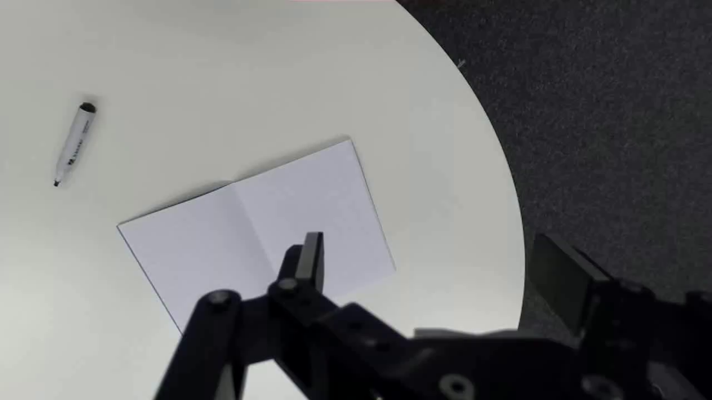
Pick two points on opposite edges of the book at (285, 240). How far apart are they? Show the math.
Real span: about 35.0 cm
Edges: (154, 289), (374, 207)
Span in the image = sqrt((374 - 154)^2 + (289 - 207)^2) = 235 px
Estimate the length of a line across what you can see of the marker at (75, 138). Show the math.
Real span: about 12.2 cm
Edges: (56, 186), (90, 102)
Span in the image = sqrt((90 - 56)^2 + (186 - 102)^2) = 91 px
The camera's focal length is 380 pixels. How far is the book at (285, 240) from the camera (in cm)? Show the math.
Depth = focal length * real span / span in the image = 380 * 35.0 / 235 = 56.6 cm
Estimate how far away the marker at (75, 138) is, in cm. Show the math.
Depth = focal length * real span / span in the image = 380 * 12.2 / 91 = 50.9 cm
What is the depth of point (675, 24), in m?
1.282
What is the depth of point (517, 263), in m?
0.635
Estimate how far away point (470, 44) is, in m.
1.226
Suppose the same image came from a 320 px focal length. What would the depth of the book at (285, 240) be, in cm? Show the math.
Depth = focal length * real span / span in the image = 320 * 35.0 / 235 = 47.7 cm
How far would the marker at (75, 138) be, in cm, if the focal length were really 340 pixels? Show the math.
Depth = focal length * real span / span in the image = 340 * 12.2 / 91 = 45.6 cm
